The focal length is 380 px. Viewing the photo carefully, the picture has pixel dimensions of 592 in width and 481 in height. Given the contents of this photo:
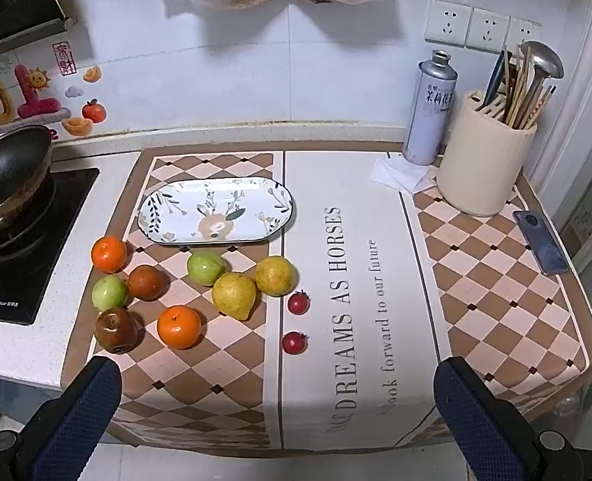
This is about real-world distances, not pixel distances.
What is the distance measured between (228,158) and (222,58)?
8.49 inches

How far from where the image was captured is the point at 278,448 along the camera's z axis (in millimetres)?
636

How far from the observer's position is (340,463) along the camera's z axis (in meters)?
1.048

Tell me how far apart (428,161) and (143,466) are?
4.082 feet

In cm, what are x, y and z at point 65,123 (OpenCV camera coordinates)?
(-54.4, -28.4, 74.4)

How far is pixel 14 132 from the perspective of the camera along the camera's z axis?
64.9 cm

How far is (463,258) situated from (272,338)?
349 mm

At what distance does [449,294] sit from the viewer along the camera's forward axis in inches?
22.04

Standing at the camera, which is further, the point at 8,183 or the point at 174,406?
the point at 8,183

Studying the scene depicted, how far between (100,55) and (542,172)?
3.276ft

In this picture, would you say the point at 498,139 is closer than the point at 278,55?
Yes

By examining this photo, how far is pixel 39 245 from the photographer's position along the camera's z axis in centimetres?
61.7

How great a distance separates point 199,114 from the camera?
0.767m

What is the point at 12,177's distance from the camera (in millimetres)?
657

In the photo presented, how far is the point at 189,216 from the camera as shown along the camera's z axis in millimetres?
660

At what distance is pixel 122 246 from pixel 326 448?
0.521 meters

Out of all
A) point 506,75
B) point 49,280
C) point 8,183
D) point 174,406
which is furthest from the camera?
point 8,183

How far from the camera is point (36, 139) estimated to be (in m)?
0.642

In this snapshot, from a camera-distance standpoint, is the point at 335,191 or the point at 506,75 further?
the point at 335,191

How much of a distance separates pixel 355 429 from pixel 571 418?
0.818m

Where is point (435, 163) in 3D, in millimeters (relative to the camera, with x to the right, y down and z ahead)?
(305, -168, 772)

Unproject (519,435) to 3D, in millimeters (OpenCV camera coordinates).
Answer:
(52, 44, 66)

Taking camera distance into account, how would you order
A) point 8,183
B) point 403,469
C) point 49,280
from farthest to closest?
point 403,469 → point 8,183 → point 49,280
